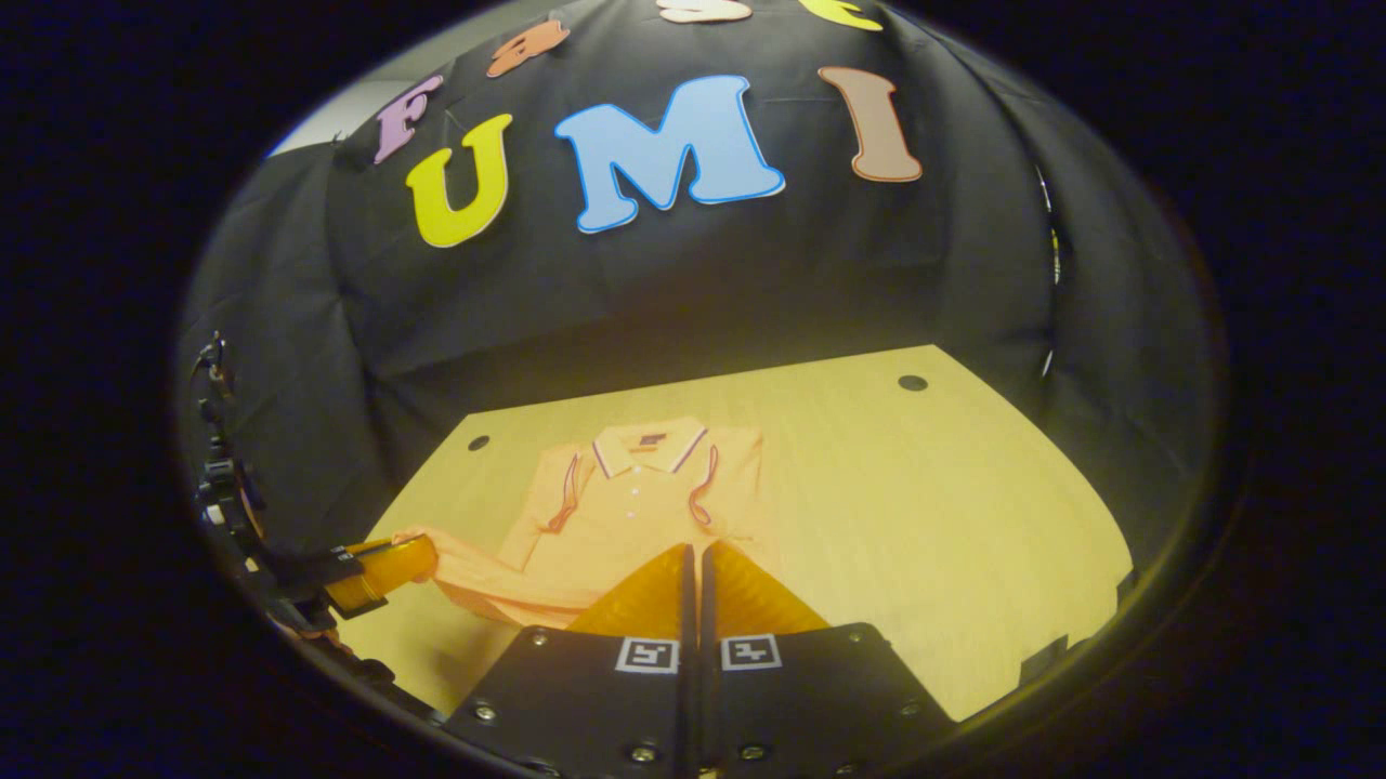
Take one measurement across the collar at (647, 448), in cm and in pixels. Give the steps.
Physical size ≈ 15.3 cm
Opposite edges: (597, 455), (698, 442)
Size in the image = sqrt((698 - 597)^2 + (455 - 442)^2) = 102 px
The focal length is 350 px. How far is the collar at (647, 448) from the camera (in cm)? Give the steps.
Distance from the camera = focal length * physical size / size in the image = 350 * 15.3 / 102 = 52.5 cm
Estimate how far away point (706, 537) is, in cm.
34.0
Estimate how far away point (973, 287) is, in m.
0.475
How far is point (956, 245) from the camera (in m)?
0.453
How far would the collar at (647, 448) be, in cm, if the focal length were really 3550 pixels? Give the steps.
Distance from the camera = focal length * physical size / size in the image = 3550 * 15.3 / 102 = 532.5 cm
